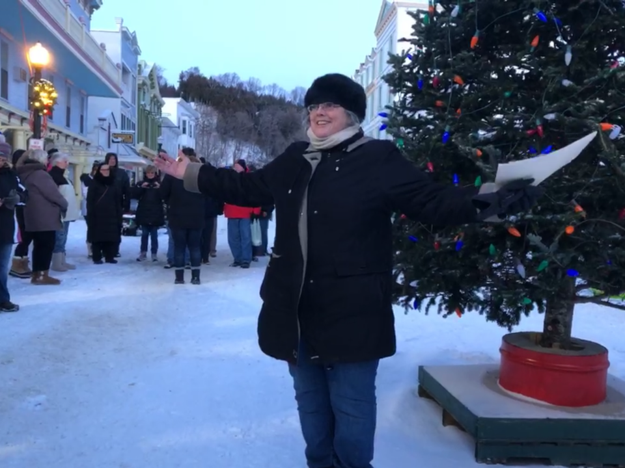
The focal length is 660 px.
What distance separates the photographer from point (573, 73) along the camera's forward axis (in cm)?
360

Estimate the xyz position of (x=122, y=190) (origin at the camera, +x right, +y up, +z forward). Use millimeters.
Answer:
(-3303, 751, 11448)

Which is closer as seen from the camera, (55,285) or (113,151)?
(55,285)

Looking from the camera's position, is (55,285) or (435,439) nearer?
(435,439)

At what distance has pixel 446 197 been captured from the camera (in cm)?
258

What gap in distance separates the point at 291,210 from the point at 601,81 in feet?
6.14

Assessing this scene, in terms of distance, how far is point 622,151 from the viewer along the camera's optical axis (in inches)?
137

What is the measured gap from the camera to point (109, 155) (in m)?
11.2

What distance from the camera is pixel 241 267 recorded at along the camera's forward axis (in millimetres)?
11377

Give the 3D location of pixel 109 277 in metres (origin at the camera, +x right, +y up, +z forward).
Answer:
(-3.05, -0.65, 9.90)

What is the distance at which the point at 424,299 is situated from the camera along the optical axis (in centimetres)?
414

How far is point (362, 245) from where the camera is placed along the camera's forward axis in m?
2.77

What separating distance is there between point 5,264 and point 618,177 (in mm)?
6064

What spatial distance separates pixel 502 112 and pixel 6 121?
17252 millimetres

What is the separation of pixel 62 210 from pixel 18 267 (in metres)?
1.55

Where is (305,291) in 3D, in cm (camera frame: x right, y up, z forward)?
(-3, -25, 282)

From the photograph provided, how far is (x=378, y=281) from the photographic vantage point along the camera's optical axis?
2775 mm

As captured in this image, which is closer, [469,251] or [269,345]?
[269,345]

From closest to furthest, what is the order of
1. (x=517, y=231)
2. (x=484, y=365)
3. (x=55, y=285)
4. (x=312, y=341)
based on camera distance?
(x=312, y=341) → (x=517, y=231) → (x=484, y=365) → (x=55, y=285)

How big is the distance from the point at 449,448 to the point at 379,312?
1.43 m

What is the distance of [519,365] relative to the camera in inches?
151

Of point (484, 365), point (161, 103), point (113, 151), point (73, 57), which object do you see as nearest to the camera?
point (484, 365)

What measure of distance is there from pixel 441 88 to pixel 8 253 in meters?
5.15
